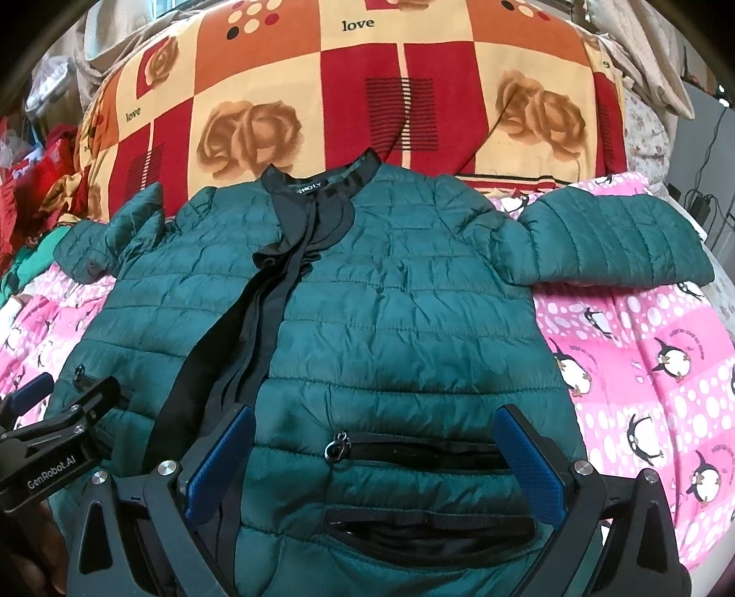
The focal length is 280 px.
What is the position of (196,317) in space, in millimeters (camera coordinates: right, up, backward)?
(-141, 6, -201)

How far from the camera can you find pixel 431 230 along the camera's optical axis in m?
0.290

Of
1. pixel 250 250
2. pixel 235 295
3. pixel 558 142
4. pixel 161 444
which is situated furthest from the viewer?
pixel 558 142

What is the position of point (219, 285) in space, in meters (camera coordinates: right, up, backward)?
(-0.136, 0.035, -0.228)

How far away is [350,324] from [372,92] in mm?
385

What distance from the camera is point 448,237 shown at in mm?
279

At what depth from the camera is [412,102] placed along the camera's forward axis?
33.7cm

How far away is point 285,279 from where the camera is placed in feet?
0.748

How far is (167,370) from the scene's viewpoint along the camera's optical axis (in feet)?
0.543

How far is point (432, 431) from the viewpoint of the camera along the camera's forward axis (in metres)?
0.143

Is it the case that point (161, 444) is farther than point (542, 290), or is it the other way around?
point (542, 290)

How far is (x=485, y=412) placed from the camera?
0.489 feet

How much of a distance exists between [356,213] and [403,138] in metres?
0.168

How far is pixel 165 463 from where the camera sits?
0.062m

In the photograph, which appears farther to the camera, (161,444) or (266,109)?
(266,109)

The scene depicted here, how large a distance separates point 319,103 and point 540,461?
494 mm

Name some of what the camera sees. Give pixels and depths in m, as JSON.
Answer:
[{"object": "big quilt", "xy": [368, 92], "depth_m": 0.331}]

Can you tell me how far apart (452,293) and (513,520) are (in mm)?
170
